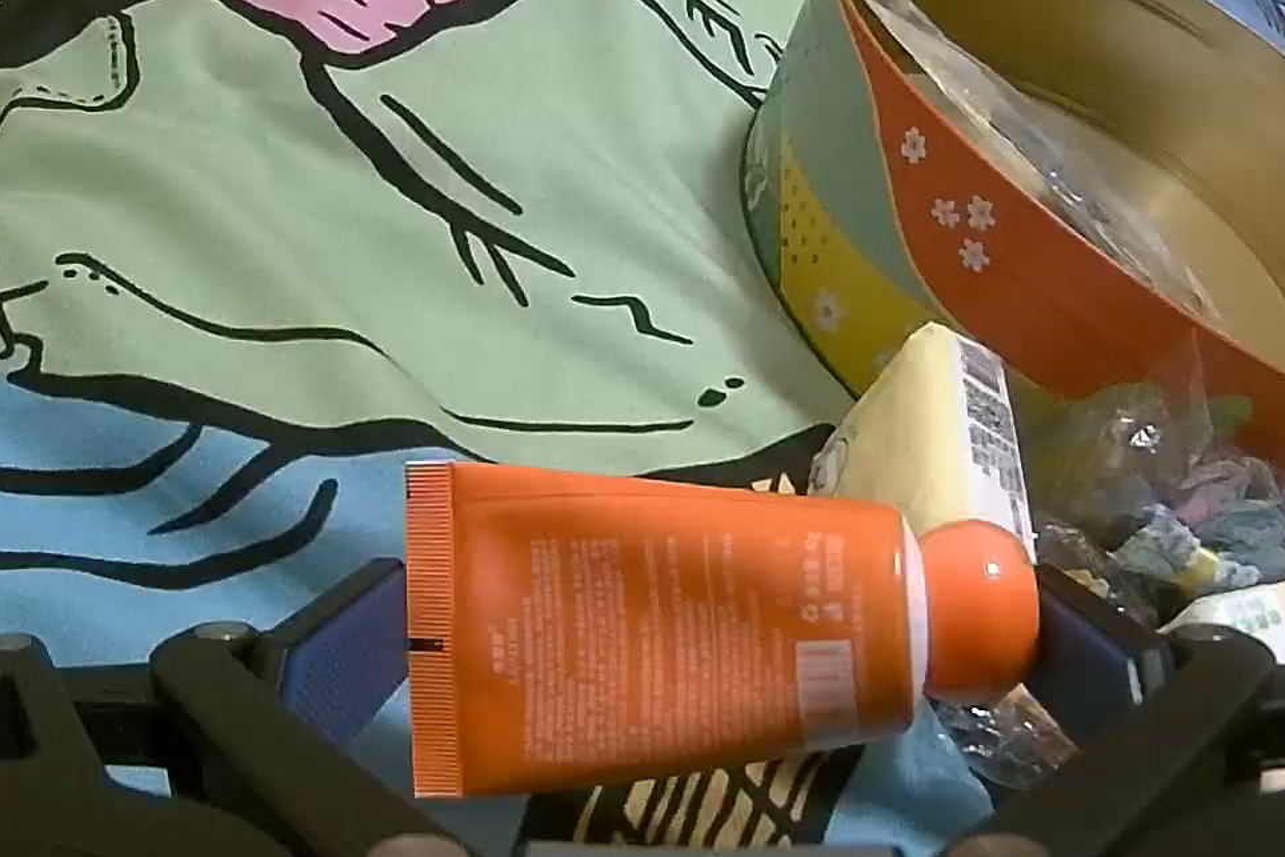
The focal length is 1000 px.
**Question:** How wide is the orange tube, for grasping purposes? Measure in m.
**Answer:** Approximately 0.036 m.

**Question:** Could you figure out which of the orange tube and the patterned bedspread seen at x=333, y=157 is farther away?
**Answer:** The patterned bedspread is deeper.

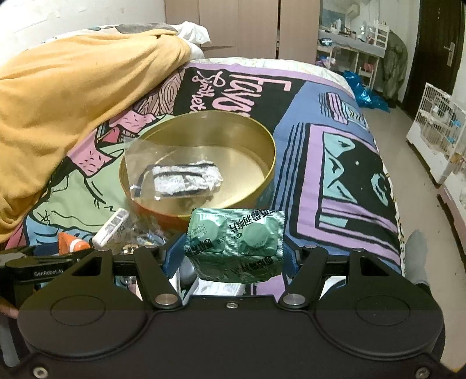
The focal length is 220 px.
**Question:** How wide is the green patterned packet, for grasping purposes? Measure in m.
**Answer:** Approximately 0.052 m.

**Question:** Could you figure out which of the patterned bedspread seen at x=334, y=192 and the green patterned packet is farther away?
**Answer:** The patterned bedspread is deeper.

